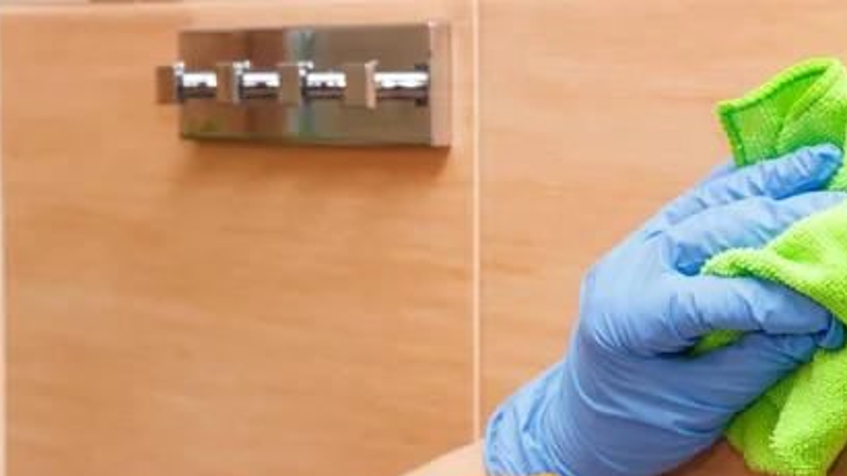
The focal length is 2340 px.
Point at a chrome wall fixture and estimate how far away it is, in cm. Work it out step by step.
Pixel: (314, 85)
Opposite edges: (157, 83), (450, 85)
Apparent size = sqrt((450 - 157)^2 + (85 - 83)^2) = 293 px
Actual size ≈ 14.5 cm
Distance = focal length * actual size / apparent size = 2340 * 14.5 / 293 = 115.8 cm
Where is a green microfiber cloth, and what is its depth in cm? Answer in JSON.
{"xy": [817, 270], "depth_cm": 95.6}
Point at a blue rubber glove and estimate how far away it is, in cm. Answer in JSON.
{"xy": [656, 324], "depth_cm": 97.4}
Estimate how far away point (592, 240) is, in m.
1.092
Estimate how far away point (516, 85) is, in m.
1.110
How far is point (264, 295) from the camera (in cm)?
121.7
